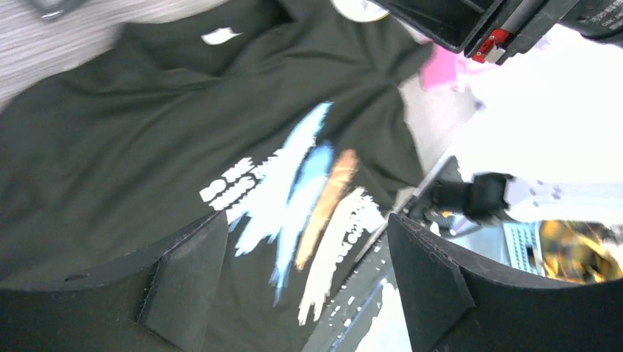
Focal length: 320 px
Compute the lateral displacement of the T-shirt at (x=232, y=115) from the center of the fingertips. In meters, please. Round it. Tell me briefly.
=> The lateral offset of the T-shirt at (x=232, y=115) from the gripper fingertips is 0.08m left.
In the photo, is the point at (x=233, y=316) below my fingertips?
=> Yes.
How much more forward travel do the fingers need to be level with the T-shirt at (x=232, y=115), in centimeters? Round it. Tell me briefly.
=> Along the gripper's pointing direction, the T-shirt at (x=232, y=115) lies ahead of the fingertips by 19cm.
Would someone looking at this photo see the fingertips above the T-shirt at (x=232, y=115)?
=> No.
